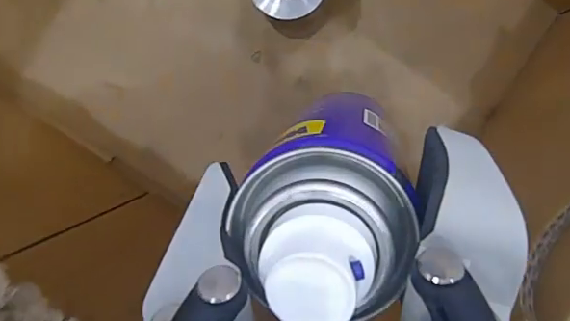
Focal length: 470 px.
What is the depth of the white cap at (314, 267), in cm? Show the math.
Physical span ≈ 2.1 cm
Edge pixels: (265, 237), (362, 297)
Span in pixels = √((362 − 265)² + (297 − 237)²) = 114 px
Distance from the camera = focal length × physical span / span in pixels = 470 × 2.1 / 114 = 8.7 cm
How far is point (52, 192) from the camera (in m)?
0.211
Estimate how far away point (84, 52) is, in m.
0.269
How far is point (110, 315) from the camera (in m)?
0.162
